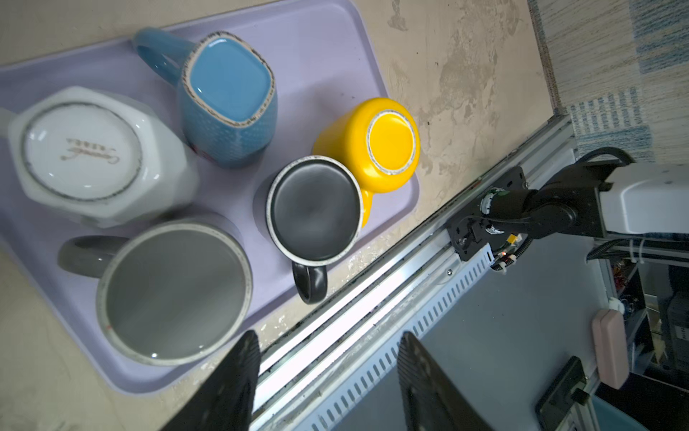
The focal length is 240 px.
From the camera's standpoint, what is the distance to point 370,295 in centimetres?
31.8

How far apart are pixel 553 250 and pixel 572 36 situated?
386mm

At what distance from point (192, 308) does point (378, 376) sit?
280 mm

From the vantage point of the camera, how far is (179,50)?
15.3 cm

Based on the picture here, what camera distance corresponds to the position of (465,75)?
383 mm

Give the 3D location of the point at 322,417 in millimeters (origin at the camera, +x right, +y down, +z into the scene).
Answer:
(-12, 237, 292)

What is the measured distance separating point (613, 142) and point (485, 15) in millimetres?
361

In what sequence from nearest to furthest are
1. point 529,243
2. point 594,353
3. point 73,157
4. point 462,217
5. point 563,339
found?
point 73,157
point 462,217
point 529,243
point 563,339
point 594,353

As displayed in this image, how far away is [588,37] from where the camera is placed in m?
0.446

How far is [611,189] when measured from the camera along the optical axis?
24.3cm

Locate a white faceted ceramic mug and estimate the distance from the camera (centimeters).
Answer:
[81,157], 11.8 centimeters

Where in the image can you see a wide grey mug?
(171,291)

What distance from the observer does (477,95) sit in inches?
15.53

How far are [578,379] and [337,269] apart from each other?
599 mm

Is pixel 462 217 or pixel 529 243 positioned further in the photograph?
pixel 529 243

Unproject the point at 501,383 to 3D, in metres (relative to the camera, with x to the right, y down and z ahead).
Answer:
(0.291, 0.281, 0.415)

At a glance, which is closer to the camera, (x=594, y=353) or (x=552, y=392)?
(x=552, y=392)

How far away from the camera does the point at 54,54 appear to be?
0.641 feet

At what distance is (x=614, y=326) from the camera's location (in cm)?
53.0
